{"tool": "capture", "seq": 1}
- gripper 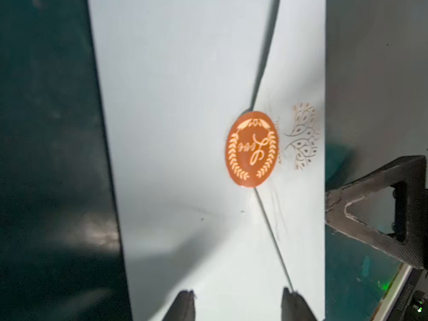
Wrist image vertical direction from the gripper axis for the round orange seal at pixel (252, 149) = up
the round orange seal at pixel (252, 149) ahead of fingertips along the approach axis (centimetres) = 4.3
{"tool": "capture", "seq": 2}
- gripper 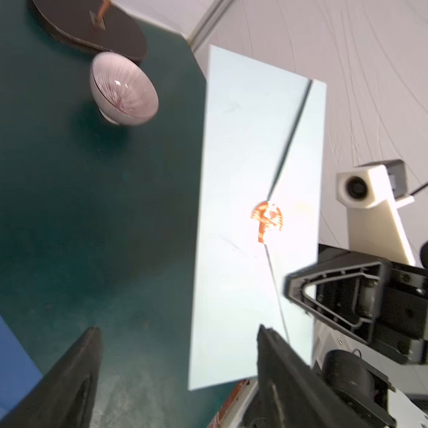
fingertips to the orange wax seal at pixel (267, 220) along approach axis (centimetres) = 8.0
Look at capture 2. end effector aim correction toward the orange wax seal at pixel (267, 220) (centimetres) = right 5.9 / up 0.6
